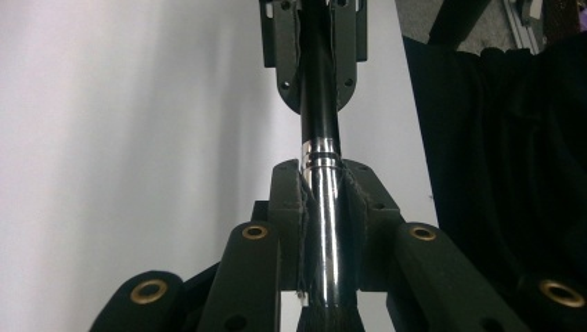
Does the camera see point (294, 67) from a shorter distance than point (159, 107)? Write 1 for yes and 0 for no.
Answer:
1
Distance of point (266, 133) from camera < 50 centimeters? Write 1 for yes and 0 for no.
Answer:
1
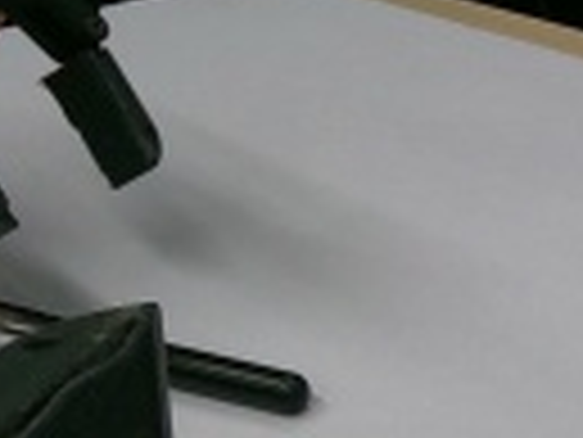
Does the camera see point (553, 74) from a shorter distance than point (97, 42)? Write 1 for yes and 0 for no.
Answer:
0
Distance of point (255, 435) from camera < 60 centimeters? Write 1 for yes and 0 for no.
Answer:
1
